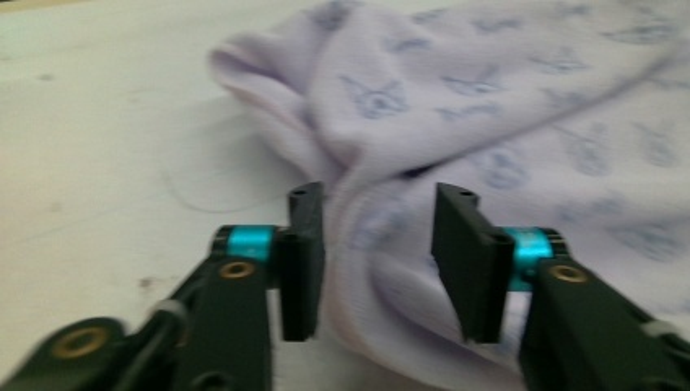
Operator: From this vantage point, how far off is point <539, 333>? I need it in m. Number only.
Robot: 0.064
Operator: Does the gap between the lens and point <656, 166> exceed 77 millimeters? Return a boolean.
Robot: True
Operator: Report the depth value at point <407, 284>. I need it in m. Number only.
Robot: 0.096
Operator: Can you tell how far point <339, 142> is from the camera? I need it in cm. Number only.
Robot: 12.0
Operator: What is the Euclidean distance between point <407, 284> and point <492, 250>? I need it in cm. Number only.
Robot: 3.1
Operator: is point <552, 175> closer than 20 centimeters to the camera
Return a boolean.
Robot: True
